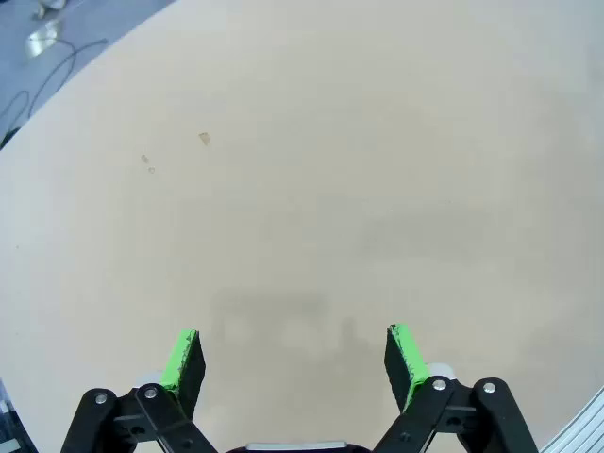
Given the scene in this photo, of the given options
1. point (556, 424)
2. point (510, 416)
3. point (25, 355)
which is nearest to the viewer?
point (510, 416)

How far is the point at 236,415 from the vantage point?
0.24 metres

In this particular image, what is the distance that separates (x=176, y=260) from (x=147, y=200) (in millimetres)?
59

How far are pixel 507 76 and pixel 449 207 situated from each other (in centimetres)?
14.5

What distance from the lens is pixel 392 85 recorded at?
0.26 m

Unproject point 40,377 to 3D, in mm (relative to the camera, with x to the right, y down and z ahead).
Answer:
(-270, 152, 268)

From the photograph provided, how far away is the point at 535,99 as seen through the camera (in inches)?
9.40

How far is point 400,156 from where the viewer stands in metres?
0.25

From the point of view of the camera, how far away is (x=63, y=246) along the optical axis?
0.915 ft

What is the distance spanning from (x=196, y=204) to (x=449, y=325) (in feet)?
0.70

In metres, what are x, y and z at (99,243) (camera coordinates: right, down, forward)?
(-0.175, 0.009, 0.273)

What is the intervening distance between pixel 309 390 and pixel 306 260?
0.10m

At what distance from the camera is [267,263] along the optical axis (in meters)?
0.25

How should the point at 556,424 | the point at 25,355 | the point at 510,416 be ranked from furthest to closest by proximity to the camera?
the point at 25,355 → the point at 556,424 → the point at 510,416

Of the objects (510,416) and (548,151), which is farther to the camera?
(548,151)

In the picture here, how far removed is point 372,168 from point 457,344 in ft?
0.48

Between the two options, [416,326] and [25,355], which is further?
[25,355]

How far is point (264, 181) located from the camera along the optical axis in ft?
0.85

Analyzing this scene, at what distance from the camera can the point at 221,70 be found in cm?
27.8

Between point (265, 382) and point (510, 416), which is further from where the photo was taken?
point (265, 382)

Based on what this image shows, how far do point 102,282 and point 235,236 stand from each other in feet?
0.43

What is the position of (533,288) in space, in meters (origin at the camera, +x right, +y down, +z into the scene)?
(0.185, 0.042, 0.218)

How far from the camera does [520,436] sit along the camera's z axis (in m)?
0.07
